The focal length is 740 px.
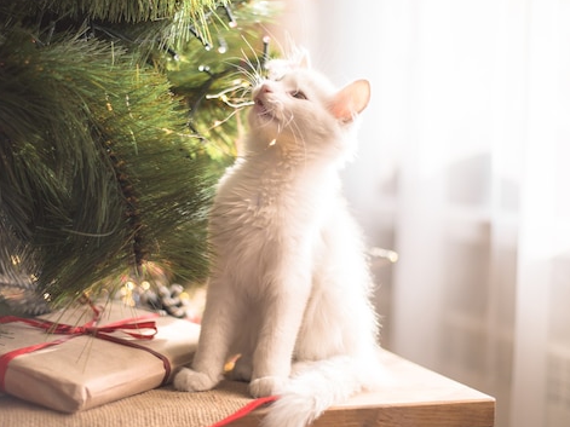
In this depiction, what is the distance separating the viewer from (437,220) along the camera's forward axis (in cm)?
141

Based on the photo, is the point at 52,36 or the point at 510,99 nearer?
the point at 52,36

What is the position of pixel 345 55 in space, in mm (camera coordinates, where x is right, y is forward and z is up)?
(130, 1608, 342)

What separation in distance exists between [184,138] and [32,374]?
0.95 feet

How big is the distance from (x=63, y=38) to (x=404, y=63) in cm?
89

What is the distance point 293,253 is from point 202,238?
0.40 feet

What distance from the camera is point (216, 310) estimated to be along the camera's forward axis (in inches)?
34.2

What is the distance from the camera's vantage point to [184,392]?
823 millimetres

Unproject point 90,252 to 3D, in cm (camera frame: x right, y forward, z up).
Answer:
(-19, 71, -4)

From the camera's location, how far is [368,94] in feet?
2.95

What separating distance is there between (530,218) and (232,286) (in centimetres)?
56

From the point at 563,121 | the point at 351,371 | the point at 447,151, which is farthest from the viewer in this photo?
the point at 447,151

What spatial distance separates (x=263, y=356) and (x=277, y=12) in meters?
0.61

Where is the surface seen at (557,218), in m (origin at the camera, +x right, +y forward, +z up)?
(0.42, 1.18, -0.01)

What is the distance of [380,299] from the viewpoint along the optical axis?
5.28 ft

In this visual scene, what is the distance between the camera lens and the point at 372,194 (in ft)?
5.24

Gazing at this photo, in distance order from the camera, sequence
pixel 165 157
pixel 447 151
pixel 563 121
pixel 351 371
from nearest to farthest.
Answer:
pixel 165 157 → pixel 351 371 → pixel 563 121 → pixel 447 151

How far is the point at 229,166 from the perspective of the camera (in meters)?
1.05

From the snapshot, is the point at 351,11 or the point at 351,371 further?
the point at 351,11

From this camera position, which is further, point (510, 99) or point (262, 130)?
point (510, 99)

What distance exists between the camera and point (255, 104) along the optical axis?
0.88m

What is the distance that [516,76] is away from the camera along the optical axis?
1.25m

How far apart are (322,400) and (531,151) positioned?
0.60 m
